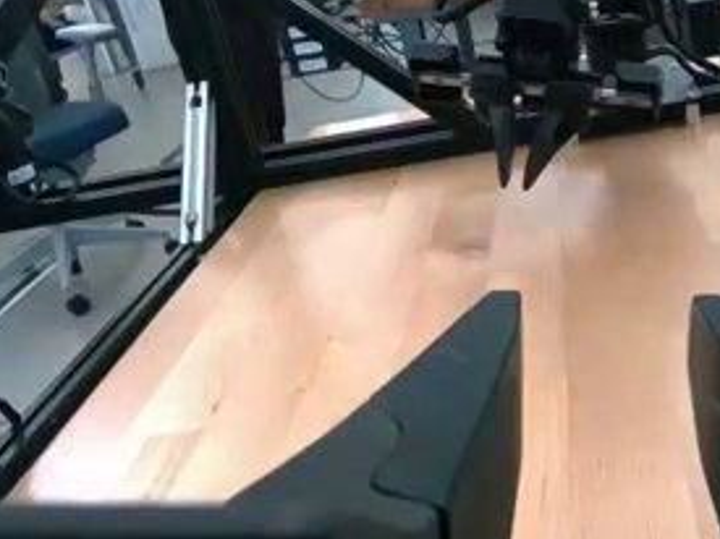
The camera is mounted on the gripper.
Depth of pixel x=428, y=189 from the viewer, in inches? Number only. 28.0
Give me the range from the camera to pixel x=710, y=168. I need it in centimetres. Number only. 59.0
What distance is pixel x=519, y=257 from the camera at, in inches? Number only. 21.4
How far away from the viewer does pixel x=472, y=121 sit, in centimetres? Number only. 75.2
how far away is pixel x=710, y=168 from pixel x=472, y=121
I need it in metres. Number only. 0.234
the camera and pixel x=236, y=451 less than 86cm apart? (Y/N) Y
